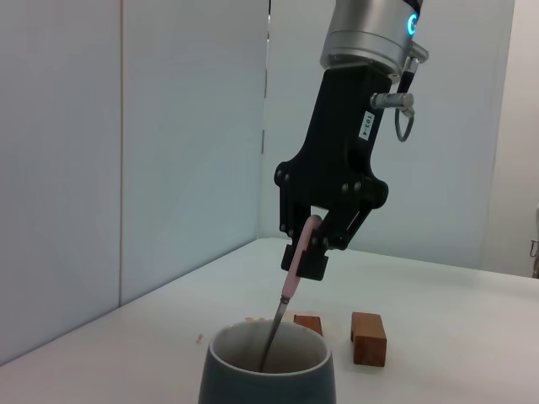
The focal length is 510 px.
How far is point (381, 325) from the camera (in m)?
0.520
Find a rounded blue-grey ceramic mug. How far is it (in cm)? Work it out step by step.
Location: (267, 375)
Opposite edges: (205, 361), (333, 361)
Size in the image = 333 - 205 = 128 px
Physical size ≈ 7.9 cm
Depth = focal length · physical size / size in the image = 510 · 7.9 / 128 = 31.5 cm
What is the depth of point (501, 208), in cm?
239.3
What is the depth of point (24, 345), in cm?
49.2
